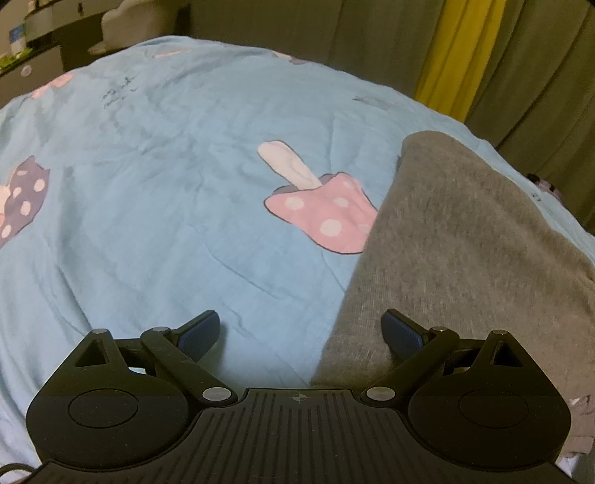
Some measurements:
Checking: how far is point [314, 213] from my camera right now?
0.235 metres
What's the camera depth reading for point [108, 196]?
0.194 metres
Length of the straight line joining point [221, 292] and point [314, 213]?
0.105 metres
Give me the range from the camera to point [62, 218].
0.164 metres
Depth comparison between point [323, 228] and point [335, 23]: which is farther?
Point [335, 23]
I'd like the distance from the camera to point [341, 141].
0.313 metres
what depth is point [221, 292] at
0.177 metres
